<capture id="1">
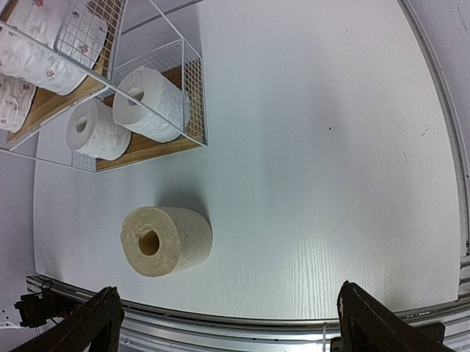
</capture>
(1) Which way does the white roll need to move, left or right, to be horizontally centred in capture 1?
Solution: Right.
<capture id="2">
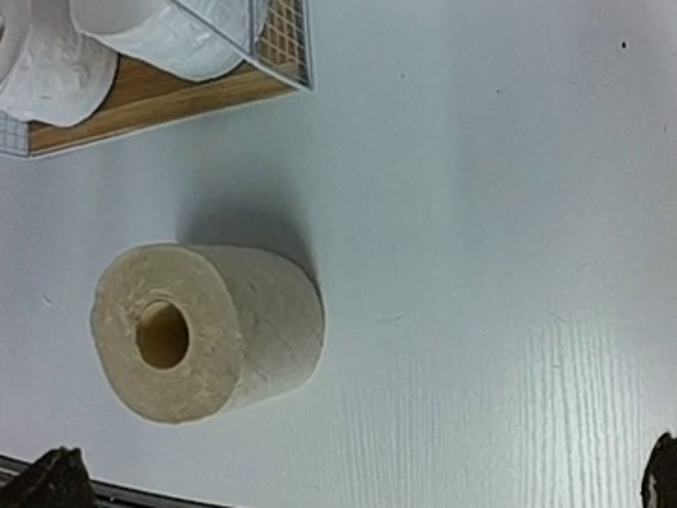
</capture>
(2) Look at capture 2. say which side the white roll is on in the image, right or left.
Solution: Left.
